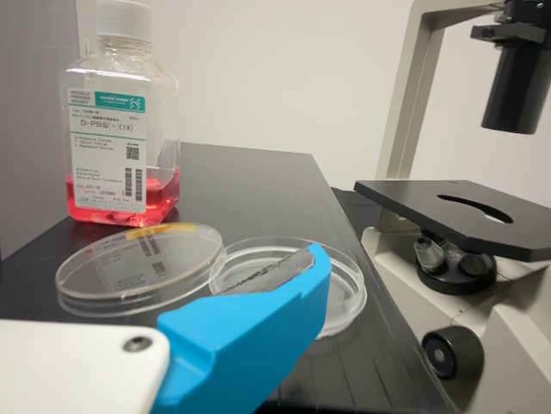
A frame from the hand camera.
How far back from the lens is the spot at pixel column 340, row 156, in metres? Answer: Estimated at 1.171 metres.
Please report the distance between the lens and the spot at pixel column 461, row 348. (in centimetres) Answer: Around 31.4 centimetres.
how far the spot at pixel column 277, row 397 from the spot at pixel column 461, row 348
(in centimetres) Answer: Roughly 22.3 centimetres in a straight line.
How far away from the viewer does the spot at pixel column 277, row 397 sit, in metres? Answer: I'd say 0.157 metres.
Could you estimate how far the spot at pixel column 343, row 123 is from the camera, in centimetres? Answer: Around 113.8 centimetres.
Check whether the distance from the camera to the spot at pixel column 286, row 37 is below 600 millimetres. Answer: No.
